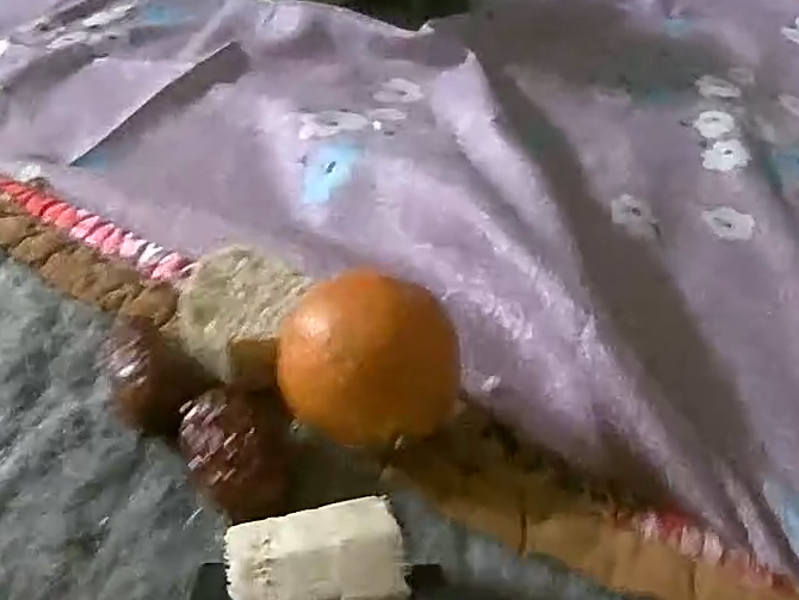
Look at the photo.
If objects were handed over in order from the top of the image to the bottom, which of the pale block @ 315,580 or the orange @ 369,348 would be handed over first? the orange
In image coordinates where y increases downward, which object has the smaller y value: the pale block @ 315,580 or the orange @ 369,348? the orange
